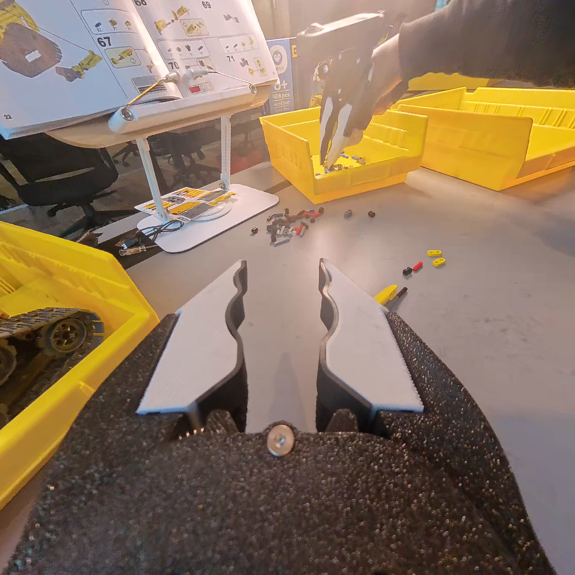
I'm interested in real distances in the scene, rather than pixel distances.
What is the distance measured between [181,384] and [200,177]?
8.765 feet

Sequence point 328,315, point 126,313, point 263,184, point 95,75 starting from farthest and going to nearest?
point 263,184
point 95,75
point 126,313
point 328,315

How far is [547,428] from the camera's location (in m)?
0.157

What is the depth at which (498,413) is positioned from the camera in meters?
0.166

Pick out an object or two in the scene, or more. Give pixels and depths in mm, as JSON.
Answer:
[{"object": "white book stand", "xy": [217, 214], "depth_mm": 418}, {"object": "grey table", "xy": [466, 358], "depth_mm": 197}, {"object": "open instruction booklet", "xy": [124, 53], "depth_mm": 250}, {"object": "tracked model", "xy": [49, 336], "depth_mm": 205}, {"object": "dark sleeve", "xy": [485, 40], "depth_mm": 281}]

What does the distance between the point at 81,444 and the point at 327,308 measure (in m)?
0.086

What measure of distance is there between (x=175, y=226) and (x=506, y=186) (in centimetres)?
54.7

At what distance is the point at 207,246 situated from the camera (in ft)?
1.193

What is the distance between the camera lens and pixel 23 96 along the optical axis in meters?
0.211

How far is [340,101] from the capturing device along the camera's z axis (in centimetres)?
40.2

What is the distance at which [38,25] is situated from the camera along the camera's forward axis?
0.696ft

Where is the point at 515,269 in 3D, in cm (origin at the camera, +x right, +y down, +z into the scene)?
(24.9, -2.0, 26.4)

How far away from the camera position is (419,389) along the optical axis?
0.067 m

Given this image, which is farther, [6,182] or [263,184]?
[6,182]

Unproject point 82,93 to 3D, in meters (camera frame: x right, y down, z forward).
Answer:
(-0.199, -0.188, 0.234)

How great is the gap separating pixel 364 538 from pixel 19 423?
0.201 m

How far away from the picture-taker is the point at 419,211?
1.225 feet

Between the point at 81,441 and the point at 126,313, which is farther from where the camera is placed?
the point at 126,313
